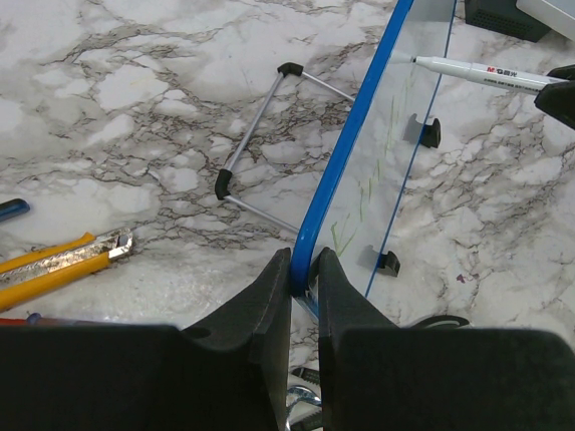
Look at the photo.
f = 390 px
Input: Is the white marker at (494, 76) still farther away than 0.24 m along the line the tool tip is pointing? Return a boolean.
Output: false
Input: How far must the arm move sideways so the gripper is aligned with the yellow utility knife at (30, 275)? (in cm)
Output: left by 20.1
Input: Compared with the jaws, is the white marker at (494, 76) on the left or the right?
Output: right
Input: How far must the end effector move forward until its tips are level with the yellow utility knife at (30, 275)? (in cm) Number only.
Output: 6.0
